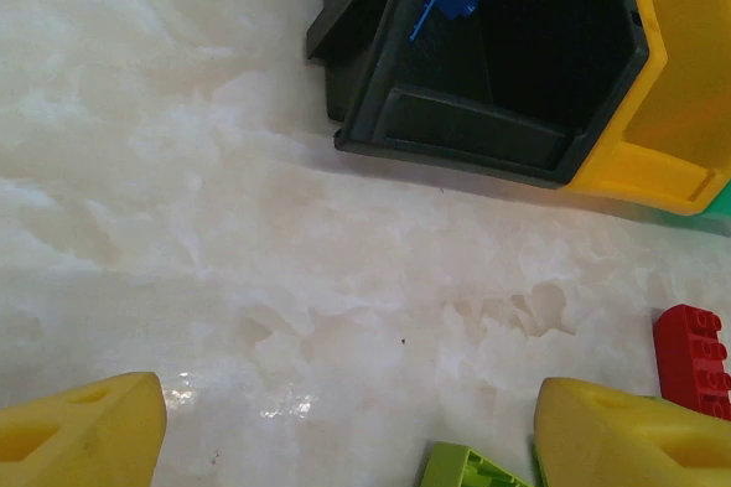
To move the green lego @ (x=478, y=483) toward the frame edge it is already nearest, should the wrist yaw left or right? left
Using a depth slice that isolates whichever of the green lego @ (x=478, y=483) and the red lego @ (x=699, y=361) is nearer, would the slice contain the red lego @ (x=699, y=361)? no
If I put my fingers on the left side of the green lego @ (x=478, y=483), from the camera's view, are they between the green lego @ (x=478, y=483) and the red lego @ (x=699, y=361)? no
